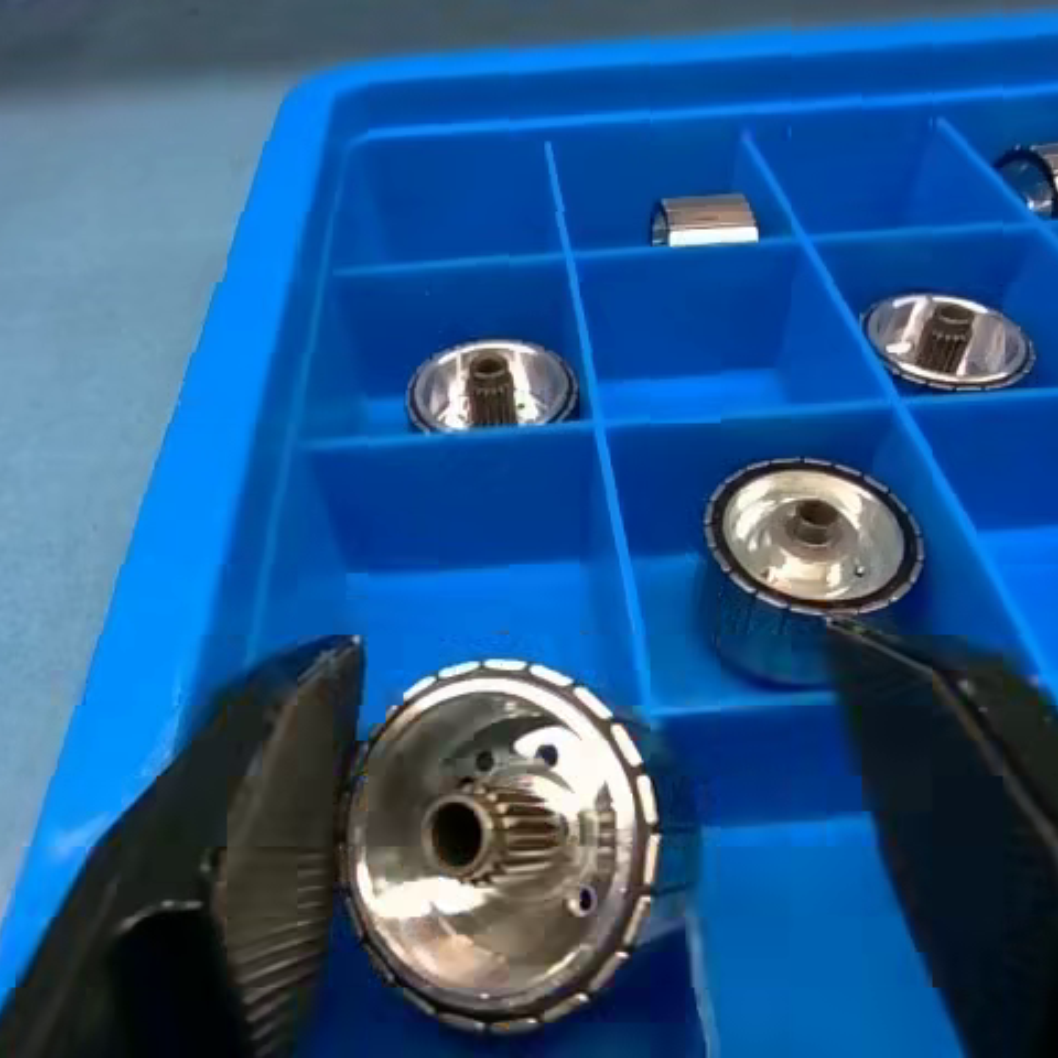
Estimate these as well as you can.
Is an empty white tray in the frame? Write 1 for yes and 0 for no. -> 0
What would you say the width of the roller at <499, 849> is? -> 4 cm
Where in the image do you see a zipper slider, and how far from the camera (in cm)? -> I can't tell, because I don't see any zipper slider.
